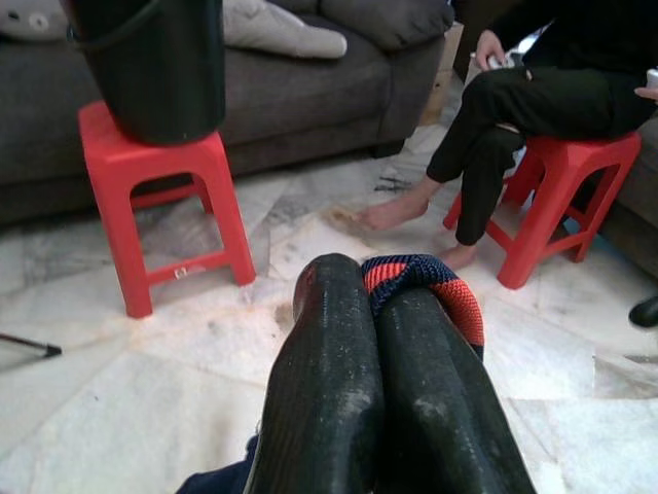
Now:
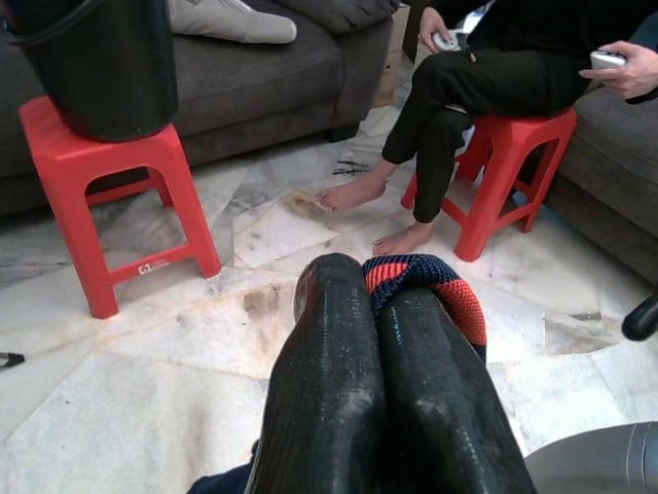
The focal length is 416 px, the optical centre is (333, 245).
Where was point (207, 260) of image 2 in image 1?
[242, 269]
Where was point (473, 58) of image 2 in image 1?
[529, 75]
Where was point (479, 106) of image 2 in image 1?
[533, 126]
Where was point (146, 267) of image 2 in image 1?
[182, 270]
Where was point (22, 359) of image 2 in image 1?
[59, 352]
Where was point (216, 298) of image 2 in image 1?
[248, 308]
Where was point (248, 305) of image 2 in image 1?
[279, 316]
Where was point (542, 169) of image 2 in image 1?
[598, 196]
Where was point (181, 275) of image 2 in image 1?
[216, 281]
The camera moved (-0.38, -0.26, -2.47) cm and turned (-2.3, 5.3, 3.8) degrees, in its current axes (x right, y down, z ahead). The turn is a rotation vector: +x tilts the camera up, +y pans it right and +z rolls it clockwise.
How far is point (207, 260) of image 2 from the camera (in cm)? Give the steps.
Match in image 1: (242, 269)
Lens distortion: small
Without the rotation = (242, 269) rotated by (2.3, -5.3, -3.8) degrees = (202, 260)
Disparity in x = 202 - 207 = -5 px, too small to triangulate
Estimated depth ≈ 109.3 cm
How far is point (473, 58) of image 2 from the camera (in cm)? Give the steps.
Match in image 1: (529, 75)
Lens distortion: small
Without the rotation = (529, 75) rotated by (2.3, -5.3, -3.8) degrees = (475, 51)
Disparity in y = 51 - 58 = -7 px, too small to triangulate
Estimated depth ≈ 91.0 cm
